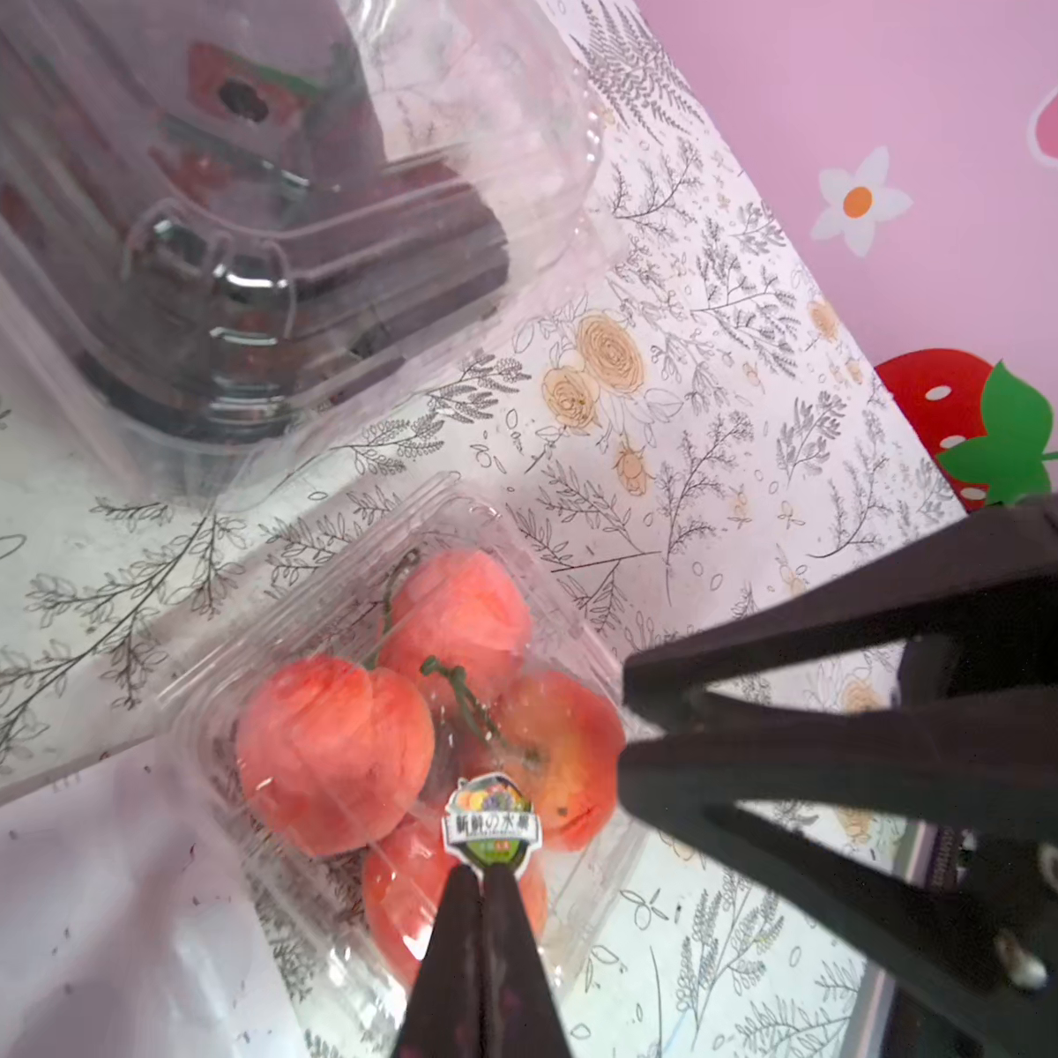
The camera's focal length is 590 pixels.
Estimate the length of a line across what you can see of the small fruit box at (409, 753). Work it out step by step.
Physical size: about 12.5 cm
Edges: (289, 594), (576, 975)
Apparent size = sqrt((576 - 289)^2 + (975 - 594)^2) = 477 px
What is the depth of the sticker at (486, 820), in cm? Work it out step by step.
Physical size: about 1.8 cm
Edges: (453, 794), (530, 855)
Apparent size = sqrt((530 - 453)^2 + (855 - 794)^2) = 98 px
Distance = focal length * physical size / apparent size = 590 * 1.8 / 98 = 10.8 cm
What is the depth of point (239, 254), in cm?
8.8
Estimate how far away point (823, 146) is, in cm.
40.7
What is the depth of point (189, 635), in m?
0.144
